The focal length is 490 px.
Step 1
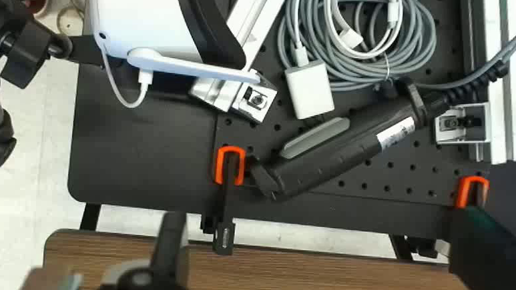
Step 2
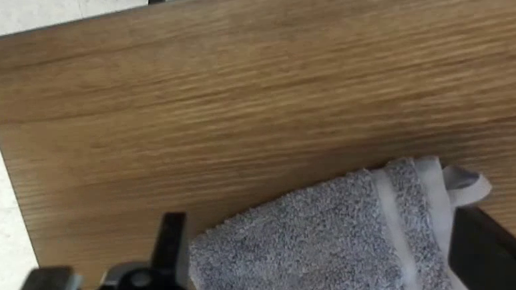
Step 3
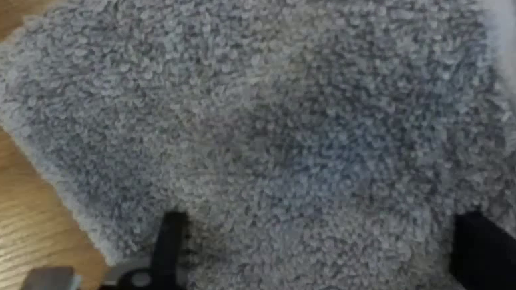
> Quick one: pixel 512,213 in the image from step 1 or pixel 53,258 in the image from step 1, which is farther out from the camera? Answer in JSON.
{"result": "pixel 512,213 in the image from step 1"}
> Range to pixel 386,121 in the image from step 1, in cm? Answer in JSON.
{"result_cm": 50.5}
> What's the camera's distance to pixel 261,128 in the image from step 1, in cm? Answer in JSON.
{"result_cm": 51.9}
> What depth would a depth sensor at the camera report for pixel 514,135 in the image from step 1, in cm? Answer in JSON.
{"result_cm": 53.4}
